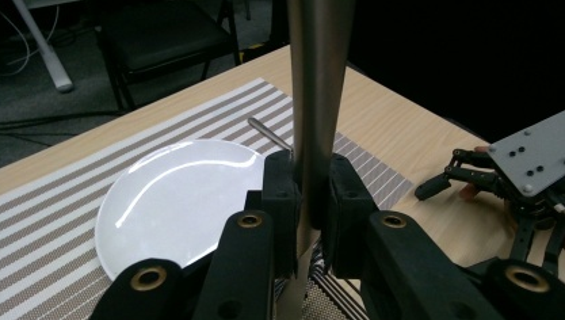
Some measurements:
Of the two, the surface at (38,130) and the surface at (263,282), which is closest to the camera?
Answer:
Closer: the surface at (263,282)
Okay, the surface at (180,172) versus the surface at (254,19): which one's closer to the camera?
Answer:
I'd say the surface at (180,172).
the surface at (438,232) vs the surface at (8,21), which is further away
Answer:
It would be the surface at (8,21).
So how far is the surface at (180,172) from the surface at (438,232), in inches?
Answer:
12.1 in
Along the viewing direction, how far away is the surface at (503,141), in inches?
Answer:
Somewhere near 10.0 in.
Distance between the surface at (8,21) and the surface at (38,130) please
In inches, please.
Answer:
Best guess: 33.2 in.
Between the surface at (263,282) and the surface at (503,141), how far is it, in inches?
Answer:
~11.1 in
